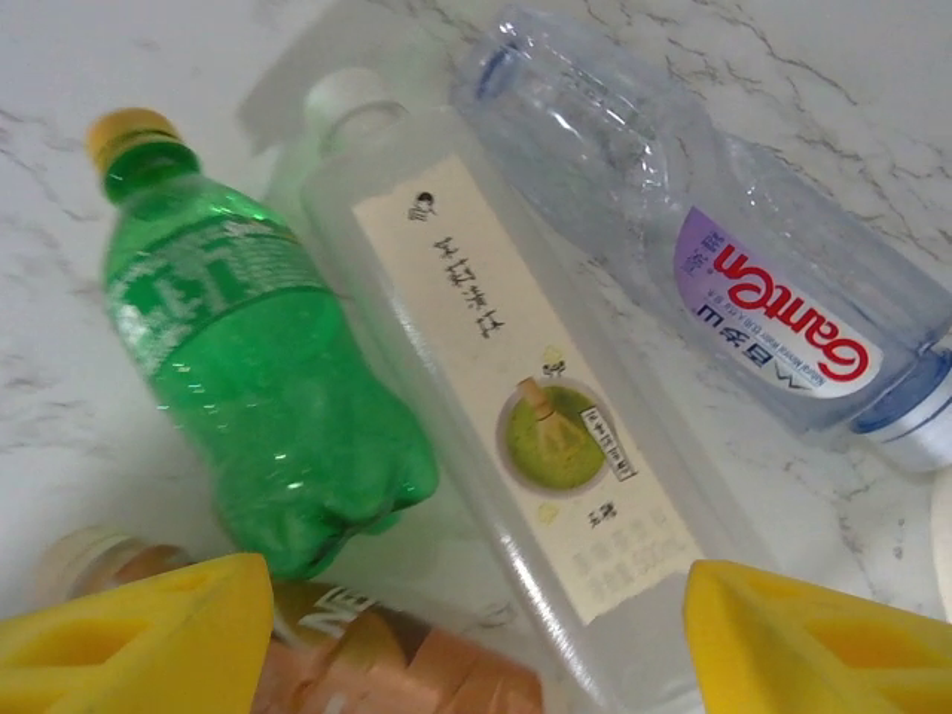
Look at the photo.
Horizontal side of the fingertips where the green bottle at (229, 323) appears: left
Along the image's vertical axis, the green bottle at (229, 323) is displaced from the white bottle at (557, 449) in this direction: up.
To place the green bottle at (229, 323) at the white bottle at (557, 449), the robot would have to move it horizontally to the right in the image.
